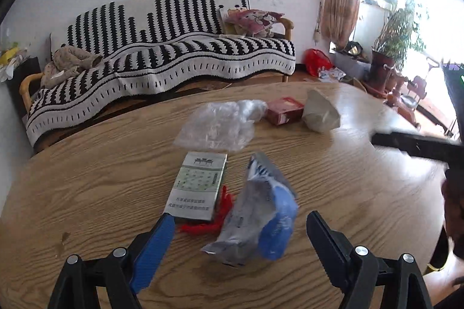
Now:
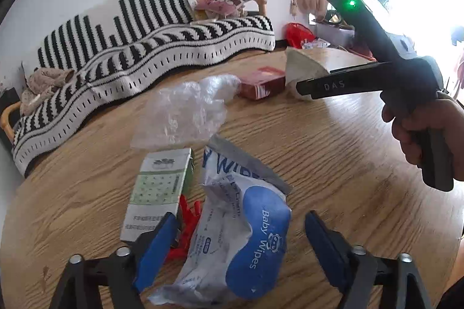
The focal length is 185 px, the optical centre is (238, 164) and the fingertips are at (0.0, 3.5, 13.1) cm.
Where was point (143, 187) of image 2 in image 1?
[186, 177]
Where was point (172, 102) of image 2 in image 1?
[216, 116]
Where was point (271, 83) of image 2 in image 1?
[291, 113]
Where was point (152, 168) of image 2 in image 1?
[194, 164]
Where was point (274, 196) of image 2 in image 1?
[289, 196]
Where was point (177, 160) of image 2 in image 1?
[215, 161]
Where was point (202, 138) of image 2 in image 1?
[234, 148]
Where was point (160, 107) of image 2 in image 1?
[206, 117]
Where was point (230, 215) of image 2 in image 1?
[260, 202]
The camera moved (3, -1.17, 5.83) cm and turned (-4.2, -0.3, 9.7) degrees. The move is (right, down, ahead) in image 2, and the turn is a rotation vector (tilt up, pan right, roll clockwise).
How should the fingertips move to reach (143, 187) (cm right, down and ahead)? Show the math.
Match in image 1: (186, 177)
Lens distortion: too large to triangulate
Depth by eye ≈ 15.7 cm
Right of the camera ≈ -8.9 cm
Down from the camera ≈ 2.1 cm
From the fingertips = (right, down, depth) − fingertips = (-8.9, 2.1, 15.7) − (0.0, 3.5, 13.1) = (-8.9, -1.4, 2.6) cm
Between the fingers? no
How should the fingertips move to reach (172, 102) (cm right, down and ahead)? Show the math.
Match in image 1: (216, 116)
Lens distortion: too large to triangulate
Depth by eye ≈ 19.0 cm
Right of the camera ≈ -7.4 cm
Down from the camera ≈ -7.0 cm
From the fingertips = (right, down, depth) − fingertips = (-7.4, -7.0, 19.0) − (0.0, 3.5, 13.1) = (-7.4, -10.5, 5.9) cm
Between the fingers? no
